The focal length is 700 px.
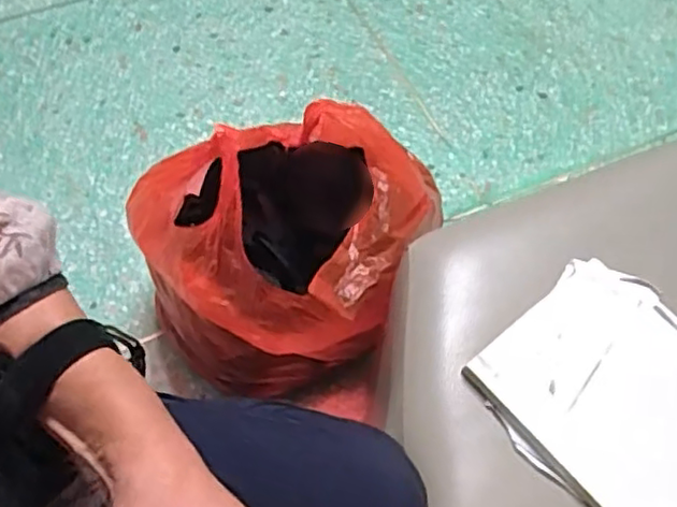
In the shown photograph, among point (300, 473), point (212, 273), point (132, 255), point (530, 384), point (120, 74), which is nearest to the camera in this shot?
point (300, 473)

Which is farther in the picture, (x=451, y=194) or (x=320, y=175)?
(x=451, y=194)

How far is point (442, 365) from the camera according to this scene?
58.2cm

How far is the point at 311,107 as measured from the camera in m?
0.732

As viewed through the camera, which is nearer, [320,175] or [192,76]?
[320,175]

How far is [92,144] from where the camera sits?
1098mm

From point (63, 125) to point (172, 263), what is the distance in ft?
1.810

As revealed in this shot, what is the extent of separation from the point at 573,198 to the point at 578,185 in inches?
0.85

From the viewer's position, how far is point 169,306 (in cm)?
85.3

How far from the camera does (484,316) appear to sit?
61.2 cm

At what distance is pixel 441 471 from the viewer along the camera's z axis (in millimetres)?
550

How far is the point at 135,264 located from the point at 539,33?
81.0 centimetres

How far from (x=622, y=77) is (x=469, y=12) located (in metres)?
0.296

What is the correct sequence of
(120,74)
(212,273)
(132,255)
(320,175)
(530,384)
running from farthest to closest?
(120,74) > (132,255) > (320,175) > (212,273) > (530,384)

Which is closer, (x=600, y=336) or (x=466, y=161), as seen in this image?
(x=600, y=336)

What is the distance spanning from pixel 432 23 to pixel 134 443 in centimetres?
108.4

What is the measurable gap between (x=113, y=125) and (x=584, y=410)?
85.6 cm

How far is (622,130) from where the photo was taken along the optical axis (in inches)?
45.96

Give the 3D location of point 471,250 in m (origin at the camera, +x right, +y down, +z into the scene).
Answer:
(0.123, -0.002, 0.643)

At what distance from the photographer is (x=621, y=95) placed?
119.8 centimetres

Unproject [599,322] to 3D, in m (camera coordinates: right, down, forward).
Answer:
(0.220, 0.058, 0.586)

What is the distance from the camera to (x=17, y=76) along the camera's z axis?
3.819ft

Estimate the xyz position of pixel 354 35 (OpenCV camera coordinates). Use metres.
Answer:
(0.028, -0.388, 1.241)
